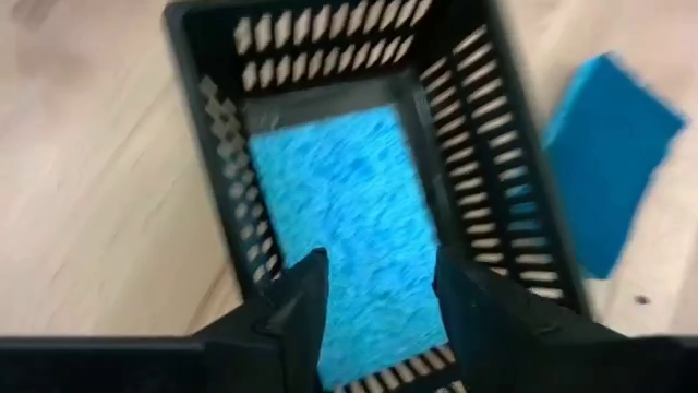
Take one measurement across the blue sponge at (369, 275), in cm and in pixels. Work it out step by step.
Actual size ≈ 10.5 cm
Edges: (321, 120), (397, 362)
Apparent size = √((397 − 321)² + (362 − 120)²) = 254 px
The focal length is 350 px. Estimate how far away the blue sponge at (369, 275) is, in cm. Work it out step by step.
Depth = focal length × actual size / apparent size = 350 × 10.5 / 254 = 14.5 cm
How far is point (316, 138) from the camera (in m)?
0.14
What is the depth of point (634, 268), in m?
0.19
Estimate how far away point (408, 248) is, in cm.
14.6
